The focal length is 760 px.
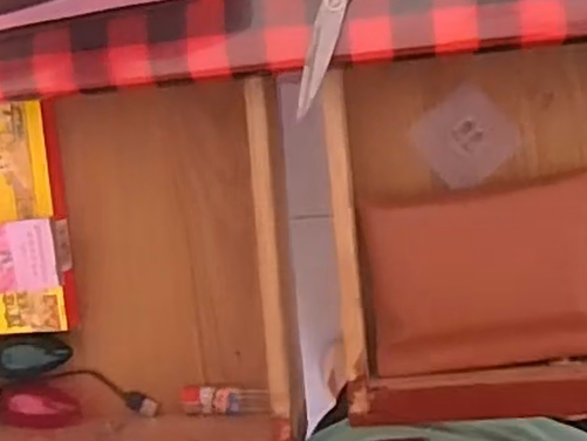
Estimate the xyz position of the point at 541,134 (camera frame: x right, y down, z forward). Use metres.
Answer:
(0.181, -0.063, 0.559)

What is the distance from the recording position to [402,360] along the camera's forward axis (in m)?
0.536

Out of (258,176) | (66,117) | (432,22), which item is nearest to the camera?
(432,22)

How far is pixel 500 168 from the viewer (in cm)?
56.5

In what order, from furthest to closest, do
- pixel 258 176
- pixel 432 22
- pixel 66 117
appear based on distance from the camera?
1. pixel 66 117
2. pixel 258 176
3. pixel 432 22

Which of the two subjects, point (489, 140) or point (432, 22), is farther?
point (489, 140)

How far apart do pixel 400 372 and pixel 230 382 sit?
0.145 m

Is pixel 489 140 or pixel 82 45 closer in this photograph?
pixel 82 45

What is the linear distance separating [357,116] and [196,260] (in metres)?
0.171

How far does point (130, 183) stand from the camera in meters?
0.600

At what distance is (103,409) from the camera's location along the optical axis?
0.610 metres

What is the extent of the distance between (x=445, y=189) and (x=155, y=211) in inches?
8.93

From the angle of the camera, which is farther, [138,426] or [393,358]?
[138,426]

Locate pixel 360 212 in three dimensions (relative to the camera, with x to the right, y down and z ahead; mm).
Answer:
(48, -5, 546)

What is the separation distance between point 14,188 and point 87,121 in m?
0.076

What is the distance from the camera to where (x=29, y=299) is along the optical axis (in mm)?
581

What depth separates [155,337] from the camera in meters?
0.610

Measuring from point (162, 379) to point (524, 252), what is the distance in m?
0.297

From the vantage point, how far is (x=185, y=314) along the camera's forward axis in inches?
23.94

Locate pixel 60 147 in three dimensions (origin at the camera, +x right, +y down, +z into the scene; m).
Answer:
(-0.183, -0.058, 0.592)

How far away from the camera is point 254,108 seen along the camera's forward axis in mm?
512

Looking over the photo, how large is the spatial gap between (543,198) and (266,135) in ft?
0.670

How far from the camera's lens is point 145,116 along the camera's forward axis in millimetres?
589
